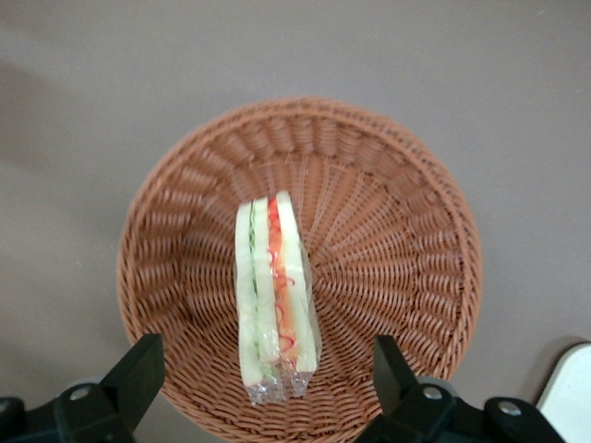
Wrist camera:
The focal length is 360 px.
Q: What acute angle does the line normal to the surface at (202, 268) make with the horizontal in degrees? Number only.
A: 89
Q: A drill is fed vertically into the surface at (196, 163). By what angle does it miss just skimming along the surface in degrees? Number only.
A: 28
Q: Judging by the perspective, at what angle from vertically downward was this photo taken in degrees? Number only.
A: 4
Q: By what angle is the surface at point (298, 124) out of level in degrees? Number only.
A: 54
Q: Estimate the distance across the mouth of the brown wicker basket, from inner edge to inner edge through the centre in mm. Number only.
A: 267
